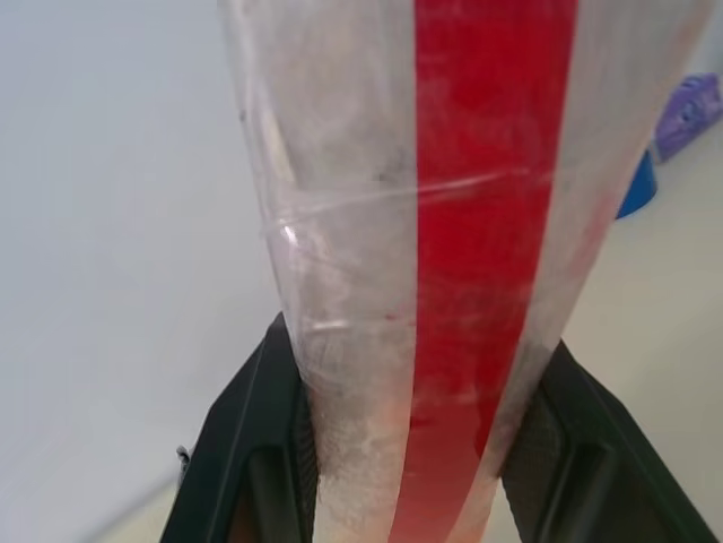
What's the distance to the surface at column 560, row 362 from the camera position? 6.6 cm
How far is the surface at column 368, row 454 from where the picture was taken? 7.1 cm
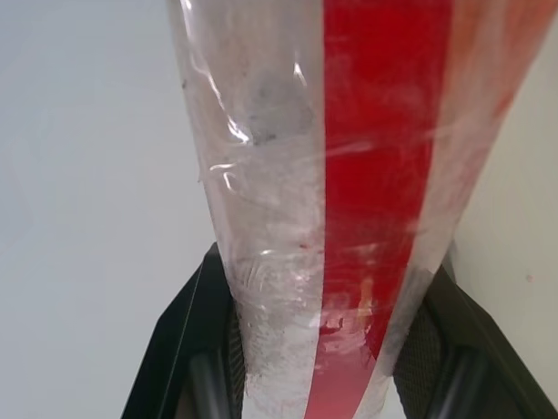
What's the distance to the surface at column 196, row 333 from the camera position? 6.2 cm
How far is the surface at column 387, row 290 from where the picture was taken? 6.4 cm
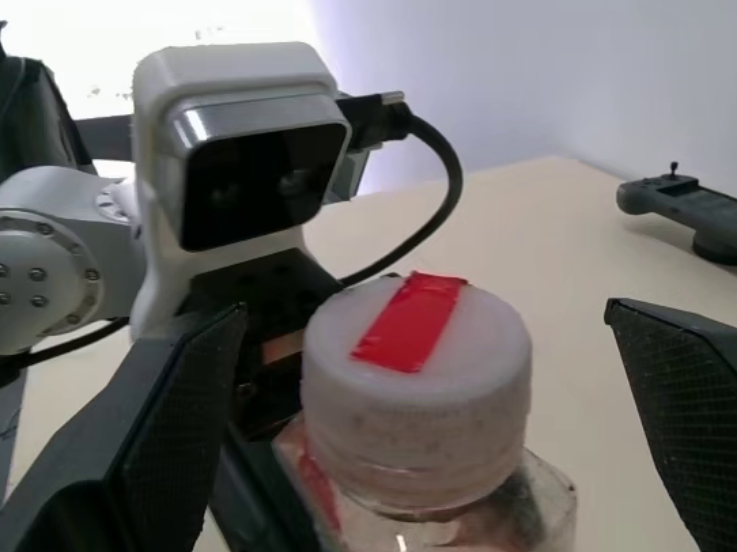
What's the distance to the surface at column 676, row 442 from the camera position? 8.1 cm
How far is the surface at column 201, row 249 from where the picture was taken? 14.9 cm
